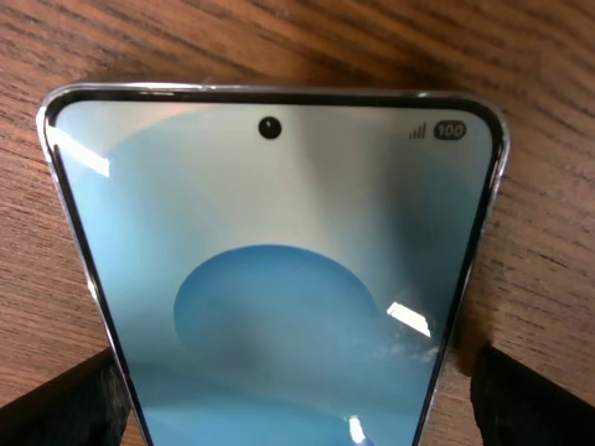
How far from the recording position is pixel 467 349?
93 millimetres

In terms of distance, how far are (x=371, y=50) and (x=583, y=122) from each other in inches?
1.49

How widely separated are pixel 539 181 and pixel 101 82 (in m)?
0.08

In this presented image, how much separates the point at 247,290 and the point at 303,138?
32mm

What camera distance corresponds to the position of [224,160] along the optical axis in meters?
0.07

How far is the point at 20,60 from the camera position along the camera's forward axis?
64mm

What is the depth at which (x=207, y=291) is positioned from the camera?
0.08m

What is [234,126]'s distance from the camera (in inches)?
2.48

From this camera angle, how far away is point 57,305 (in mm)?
90

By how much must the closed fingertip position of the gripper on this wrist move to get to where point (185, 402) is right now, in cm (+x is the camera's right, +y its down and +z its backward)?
(-2.9, 0.9, -0.1)

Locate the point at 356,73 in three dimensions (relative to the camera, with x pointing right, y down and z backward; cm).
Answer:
(0.9, -2.3, -6.3)

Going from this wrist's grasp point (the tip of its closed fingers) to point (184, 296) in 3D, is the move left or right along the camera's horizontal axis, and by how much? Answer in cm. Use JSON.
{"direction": "left", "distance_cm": 2.4}

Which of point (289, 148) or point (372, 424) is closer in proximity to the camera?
point (289, 148)

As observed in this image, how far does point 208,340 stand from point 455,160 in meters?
0.06

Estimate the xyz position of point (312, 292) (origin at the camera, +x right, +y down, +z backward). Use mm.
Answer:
(3, 14, -79)

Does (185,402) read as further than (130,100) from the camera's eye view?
Yes

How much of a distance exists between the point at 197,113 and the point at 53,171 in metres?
0.03

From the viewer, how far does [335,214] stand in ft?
0.23

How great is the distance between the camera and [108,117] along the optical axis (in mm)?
64

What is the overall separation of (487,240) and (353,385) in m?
0.04

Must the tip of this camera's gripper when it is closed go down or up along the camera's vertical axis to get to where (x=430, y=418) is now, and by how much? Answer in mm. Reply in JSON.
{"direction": "down", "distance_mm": 18}

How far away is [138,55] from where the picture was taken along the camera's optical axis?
62 mm

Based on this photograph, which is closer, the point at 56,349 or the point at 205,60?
the point at 205,60

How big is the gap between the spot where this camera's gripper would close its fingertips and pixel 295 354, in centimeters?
0.9

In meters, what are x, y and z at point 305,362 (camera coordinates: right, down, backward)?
(0.002, 0.031, -0.089)
